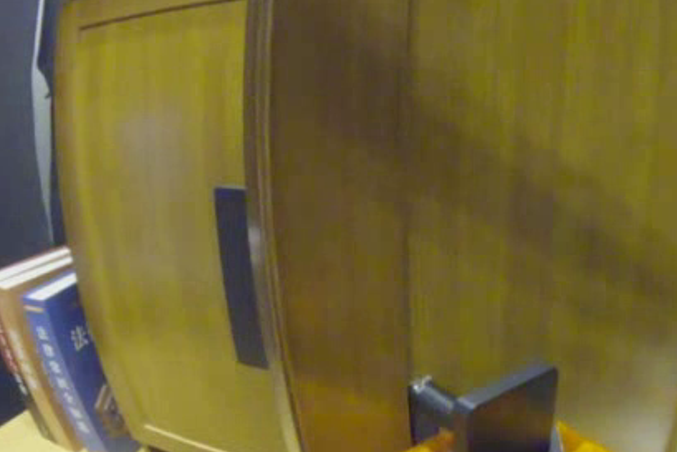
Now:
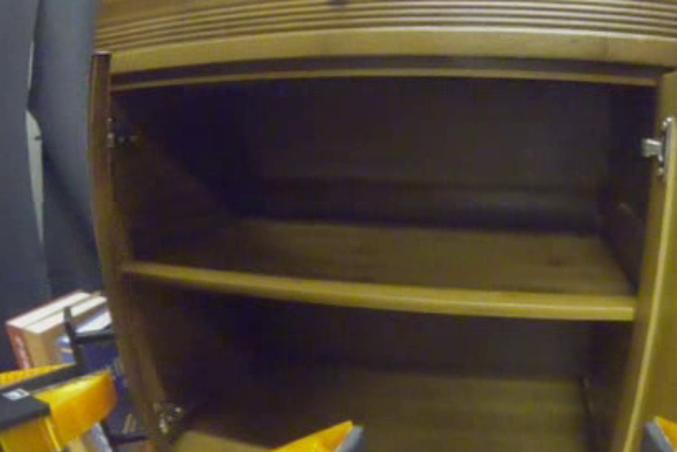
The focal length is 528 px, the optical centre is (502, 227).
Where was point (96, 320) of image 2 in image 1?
[67, 277]
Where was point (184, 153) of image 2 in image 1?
hidden
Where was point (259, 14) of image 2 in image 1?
out of view
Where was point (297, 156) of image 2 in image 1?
hidden
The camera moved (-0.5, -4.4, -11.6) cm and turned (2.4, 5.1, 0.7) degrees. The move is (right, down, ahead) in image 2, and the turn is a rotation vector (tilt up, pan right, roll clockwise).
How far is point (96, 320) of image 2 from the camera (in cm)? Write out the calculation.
Match in image 1: (67, 277)
Lens distortion: too large to triangulate
Estimated depth ≈ 50.5 cm
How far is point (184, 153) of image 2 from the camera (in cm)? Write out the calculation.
Match in image 1: hidden, so can't triangulate
Estimated depth ≈ 57.5 cm
